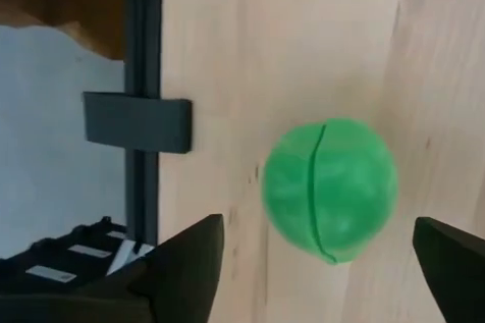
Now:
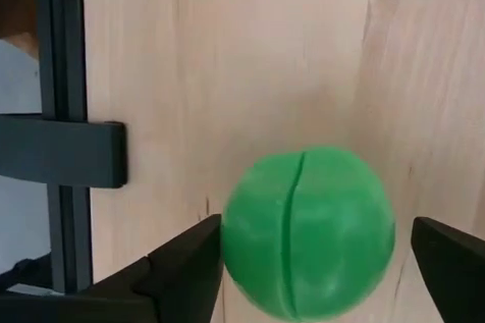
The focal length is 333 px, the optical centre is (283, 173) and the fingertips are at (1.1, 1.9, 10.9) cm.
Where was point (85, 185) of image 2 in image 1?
[156, 151]
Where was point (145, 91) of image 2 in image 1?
[209, 74]
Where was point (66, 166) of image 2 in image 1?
[143, 134]
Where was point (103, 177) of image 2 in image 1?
[171, 144]
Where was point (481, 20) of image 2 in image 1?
out of view
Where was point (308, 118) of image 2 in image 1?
[343, 100]
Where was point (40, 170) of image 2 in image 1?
[122, 137]
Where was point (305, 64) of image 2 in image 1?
[342, 55]
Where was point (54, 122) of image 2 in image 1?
[135, 99]
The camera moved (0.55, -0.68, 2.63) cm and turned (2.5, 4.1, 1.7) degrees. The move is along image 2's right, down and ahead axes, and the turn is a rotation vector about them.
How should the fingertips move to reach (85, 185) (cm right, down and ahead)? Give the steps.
Same point in image 1: (156, 151)
Lens distortion: small
Corrected for the turn = (156, 151) rotated by (-2.5, -4.1, -1.7) degrees = (128, 169)
Disparity in x = 128 - 85 = 43 px
Pixels from centre = 128 - 283 = -155 px
Depth = (focal length · move right - pixels from centre · move ahead) / disparity = (333 · 0.55 - (-155) · 2.63) / 43 = (183.15 - (-407.65)) / 43 = 590.8 / 43 = 13.7 cm
Right of the camera ≈ -8.3 cm
Down from the camera ≈ 0.5 cm
Offset = (right, down, depth) - fingertips = (-8.3, 0.5, 13.7) - (1.1, 1.9, 10.9) = (-9.4, -1.4, 2.8) cm
Between the fingers? no
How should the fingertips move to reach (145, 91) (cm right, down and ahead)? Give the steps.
Same point in image 1: (209, 74)
Lens distortion: small
Corrected for the turn = (209, 74) rotated by (-2.5, -4.1, -1.7) degrees = (182, 91)
Disparity in x = 182 - 145 = 37 px
Pixels from centre = 182 - 283 = -101 px
Depth = (focal length · move right - pixels from centre · move ahead) / disparity = (333 · 0.55 - (-101) · 2.63) / 37 = (183.15 - (-265.63)) / 37 = 448.78 / 37 = 12.1 cm
Right of the camera = (x - centre x) · depth / focal length = (145 - 283) · 12.1 / 333 = -5.0 cm
Down from the camera = (y - centre y) · depth / focal length = (91 - 173) · 12.1 / 333 = -3.0 cm
Offset = (right, down, depth) - fingertips = (-5.0, -3.0, 12.1) - (1.1, 1.9, 10.9) = (-6.1, -4.9, 1.2) cm
Between the fingers? no
